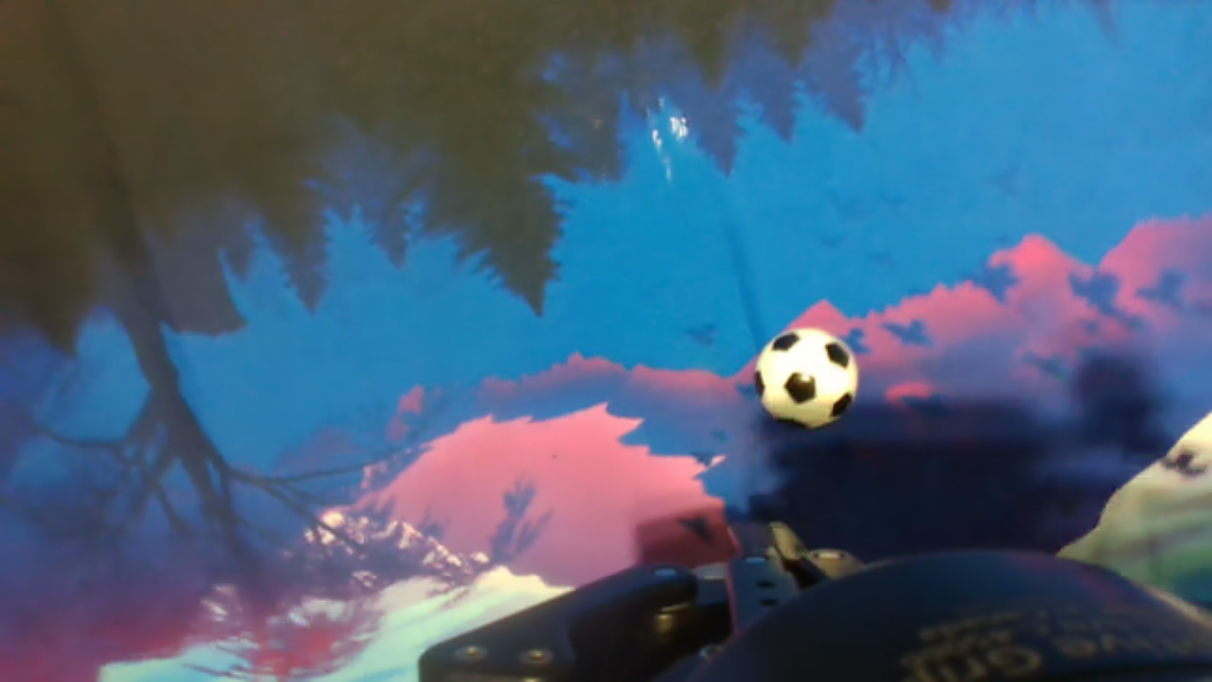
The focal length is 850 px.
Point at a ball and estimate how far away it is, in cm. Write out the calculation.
Location: (805, 377)
Endpoints: (759, 362), (855, 390)
Span in pixels = √((855 − 759)² + (390 − 362)²) = 100 px
True span ≈ 3.3 cm
Distance = focal length × true span / span in pixels = 850 × 3.3 / 100 = 28.1 cm
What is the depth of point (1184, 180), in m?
0.301
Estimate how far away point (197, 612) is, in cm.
35.8
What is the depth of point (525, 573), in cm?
34.0
